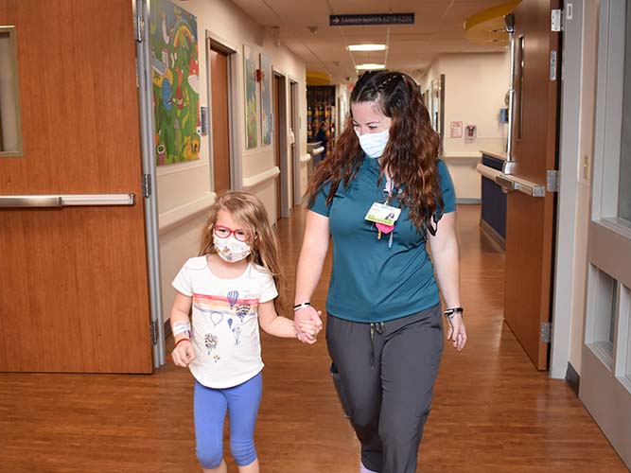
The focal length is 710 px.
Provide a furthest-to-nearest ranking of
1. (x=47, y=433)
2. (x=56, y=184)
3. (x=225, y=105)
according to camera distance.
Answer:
(x=225, y=105), (x=56, y=184), (x=47, y=433)

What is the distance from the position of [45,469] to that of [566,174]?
9.49ft

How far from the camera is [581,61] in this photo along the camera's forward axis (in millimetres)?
3641

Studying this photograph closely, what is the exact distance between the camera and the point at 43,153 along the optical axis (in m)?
3.83

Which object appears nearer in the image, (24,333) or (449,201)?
(449,201)

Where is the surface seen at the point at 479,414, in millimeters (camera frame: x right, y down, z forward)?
(798, 870, 3458)

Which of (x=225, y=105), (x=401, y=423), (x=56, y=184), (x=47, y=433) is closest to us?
(x=401, y=423)

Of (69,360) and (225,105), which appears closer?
(69,360)

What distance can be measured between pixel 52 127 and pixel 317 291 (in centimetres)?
290

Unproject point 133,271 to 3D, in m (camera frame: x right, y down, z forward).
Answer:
(-1.01, 0.19, 3.91)

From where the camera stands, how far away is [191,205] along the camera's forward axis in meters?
5.21

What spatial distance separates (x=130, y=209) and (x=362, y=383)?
6.89ft

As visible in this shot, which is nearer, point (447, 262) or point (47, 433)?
point (447, 262)

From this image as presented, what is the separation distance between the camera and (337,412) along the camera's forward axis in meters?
3.50

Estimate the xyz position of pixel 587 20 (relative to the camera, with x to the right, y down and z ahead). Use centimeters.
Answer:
(137, -108, 356)

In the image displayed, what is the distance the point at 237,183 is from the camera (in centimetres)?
733

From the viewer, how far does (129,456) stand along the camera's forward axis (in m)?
3.02

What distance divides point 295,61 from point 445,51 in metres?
2.57

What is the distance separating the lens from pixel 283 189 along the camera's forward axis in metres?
11.1

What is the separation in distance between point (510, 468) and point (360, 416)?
98 centimetres

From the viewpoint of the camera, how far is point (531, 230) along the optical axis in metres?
4.22

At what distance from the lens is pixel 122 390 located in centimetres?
378

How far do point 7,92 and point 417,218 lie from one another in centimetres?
275
